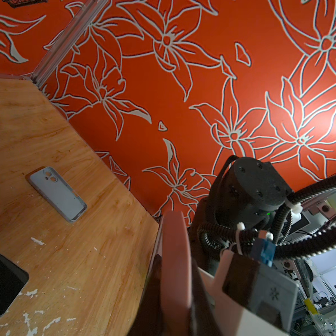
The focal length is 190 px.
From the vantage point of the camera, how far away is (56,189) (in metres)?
0.502

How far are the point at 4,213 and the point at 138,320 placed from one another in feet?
1.490

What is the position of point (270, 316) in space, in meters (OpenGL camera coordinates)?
(0.054, -0.073, -0.101)

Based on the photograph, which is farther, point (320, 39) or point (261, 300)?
point (320, 39)

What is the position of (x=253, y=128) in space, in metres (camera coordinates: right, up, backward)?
(0.326, 0.143, -0.707)

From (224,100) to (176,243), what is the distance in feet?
2.284

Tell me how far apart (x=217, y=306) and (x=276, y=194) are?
116 mm

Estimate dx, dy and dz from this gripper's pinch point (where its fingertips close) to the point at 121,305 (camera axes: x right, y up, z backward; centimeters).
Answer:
(-11.4, -26.6, -37.8)

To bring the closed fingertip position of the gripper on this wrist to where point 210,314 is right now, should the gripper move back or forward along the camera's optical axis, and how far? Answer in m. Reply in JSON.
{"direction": "back", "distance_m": 0.033}

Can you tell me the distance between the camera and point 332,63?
60.4 centimetres

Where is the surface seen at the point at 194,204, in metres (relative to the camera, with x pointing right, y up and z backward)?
(0.119, -0.152, -0.851)

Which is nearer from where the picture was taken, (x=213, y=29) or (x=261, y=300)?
(x=261, y=300)

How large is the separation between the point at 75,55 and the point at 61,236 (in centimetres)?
60.7

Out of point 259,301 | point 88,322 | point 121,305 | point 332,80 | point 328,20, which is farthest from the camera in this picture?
point 332,80

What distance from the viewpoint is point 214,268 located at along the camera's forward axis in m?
0.196

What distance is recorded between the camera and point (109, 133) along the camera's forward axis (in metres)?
0.786

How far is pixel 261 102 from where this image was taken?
0.673m

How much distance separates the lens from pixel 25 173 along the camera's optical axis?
0.464 metres

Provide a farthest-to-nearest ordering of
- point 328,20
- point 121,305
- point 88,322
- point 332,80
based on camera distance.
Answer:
point 332,80, point 328,20, point 121,305, point 88,322

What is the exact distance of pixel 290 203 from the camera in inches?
7.23

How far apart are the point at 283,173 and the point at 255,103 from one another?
0.292m

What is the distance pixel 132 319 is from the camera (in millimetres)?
474

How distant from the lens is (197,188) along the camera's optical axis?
2.693 ft

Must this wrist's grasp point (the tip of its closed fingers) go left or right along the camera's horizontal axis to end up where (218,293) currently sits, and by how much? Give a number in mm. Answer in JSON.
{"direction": "right", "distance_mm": 32}

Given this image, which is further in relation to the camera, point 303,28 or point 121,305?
point 303,28

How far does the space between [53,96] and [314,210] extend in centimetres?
113.6

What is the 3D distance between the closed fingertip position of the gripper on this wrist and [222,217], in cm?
12.0
